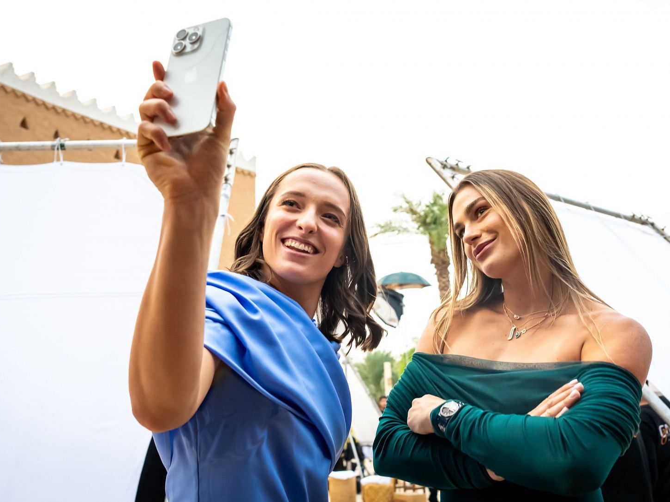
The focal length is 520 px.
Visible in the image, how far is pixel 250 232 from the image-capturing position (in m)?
1.72

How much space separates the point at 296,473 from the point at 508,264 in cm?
91

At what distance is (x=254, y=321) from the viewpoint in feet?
3.81

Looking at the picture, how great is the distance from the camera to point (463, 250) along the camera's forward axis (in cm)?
185

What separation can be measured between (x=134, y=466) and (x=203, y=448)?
210 centimetres

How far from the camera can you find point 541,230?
5.39 feet

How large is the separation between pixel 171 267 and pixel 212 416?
0.48 metres

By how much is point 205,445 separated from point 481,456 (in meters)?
0.68

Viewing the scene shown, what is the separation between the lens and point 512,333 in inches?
63.5

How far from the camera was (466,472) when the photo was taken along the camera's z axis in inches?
54.8

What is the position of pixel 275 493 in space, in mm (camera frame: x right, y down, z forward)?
(-123, 506, 1104)

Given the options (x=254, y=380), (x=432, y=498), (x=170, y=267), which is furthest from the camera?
(x=432, y=498)

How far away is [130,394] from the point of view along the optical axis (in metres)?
0.84

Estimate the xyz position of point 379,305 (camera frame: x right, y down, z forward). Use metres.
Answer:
(0.23, 0.28, 2.64)

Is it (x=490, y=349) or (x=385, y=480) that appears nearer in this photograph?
(x=490, y=349)

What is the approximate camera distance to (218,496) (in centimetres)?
107

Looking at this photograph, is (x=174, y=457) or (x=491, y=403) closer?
(x=174, y=457)

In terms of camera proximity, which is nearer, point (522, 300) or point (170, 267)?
point (170, 267)

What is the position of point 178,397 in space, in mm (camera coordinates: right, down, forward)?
(-240, 226, 827)

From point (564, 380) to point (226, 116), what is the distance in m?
1.12

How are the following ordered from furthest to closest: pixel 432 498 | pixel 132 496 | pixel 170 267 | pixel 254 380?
pixel 432 498 > pixel 132 496 > pixel 254 380 > pixel 170 267

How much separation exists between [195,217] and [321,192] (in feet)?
2.78

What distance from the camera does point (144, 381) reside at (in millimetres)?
813
